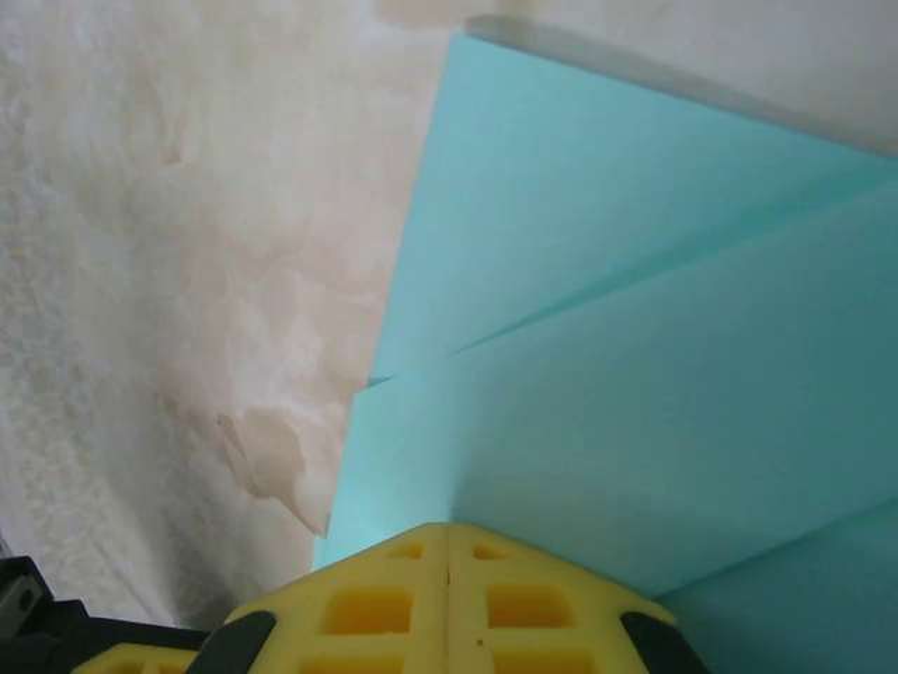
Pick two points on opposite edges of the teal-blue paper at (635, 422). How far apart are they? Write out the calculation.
Physical span ≈ 3.6 cm
Edges: (583, 305), (704, 576)
Apparent span = sqrt((704 - 583)^2 + (576 - 305)^2) = 297 px
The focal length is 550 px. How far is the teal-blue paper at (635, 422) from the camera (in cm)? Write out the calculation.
Distance from the camera = focal length * physical span / apparent span = 550 * 3.6 / 297 = 6.7 cm
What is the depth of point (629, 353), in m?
0.067
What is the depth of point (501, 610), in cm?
7.1
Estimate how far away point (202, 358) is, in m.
0.145
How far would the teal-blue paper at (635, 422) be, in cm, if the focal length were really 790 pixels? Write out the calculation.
Distance from the camera = focal length * physical span / apparent span = 790 * 3.6 / 297 = 9.6 cm
